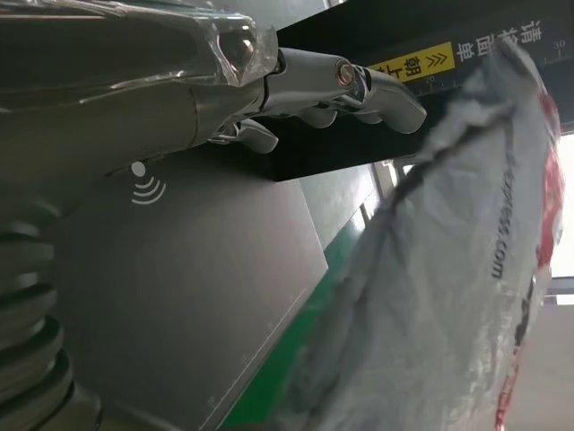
From the lens, the spot at pixel <546, 68> is about 0.25 meters away.
Looking at the spot at pixel <272, 162> and the spot at pixel <362, 57>, what sits nearer the lens is the spot at pixel <362, 57>.
In the real scene, the spot at pixel <272, 162> and the spot at pixel <433, 109> are separated by 0.19 meters, point to point.
Along the camera's viewing axis, the spot at pixel <433, 109> is 0.30 meters out.
